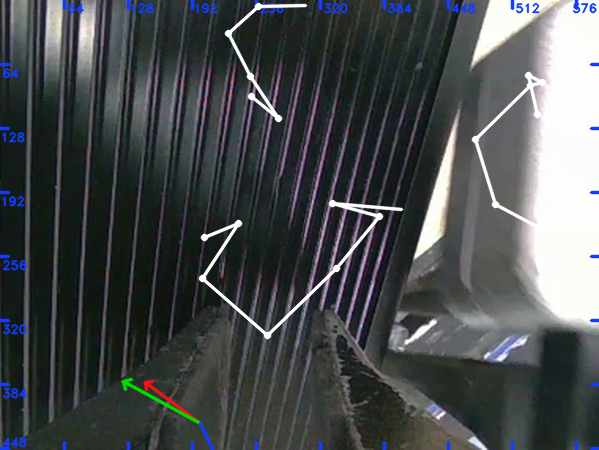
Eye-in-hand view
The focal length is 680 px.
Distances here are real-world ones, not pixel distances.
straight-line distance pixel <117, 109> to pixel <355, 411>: 84 mm
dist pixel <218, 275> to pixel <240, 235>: 12 mm
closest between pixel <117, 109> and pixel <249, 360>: pixel <117, 109>
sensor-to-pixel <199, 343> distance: 119 mm
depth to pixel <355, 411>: 89 mm
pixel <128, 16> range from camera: 133 mm
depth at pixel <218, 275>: 172 mm
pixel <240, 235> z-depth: 170 mm
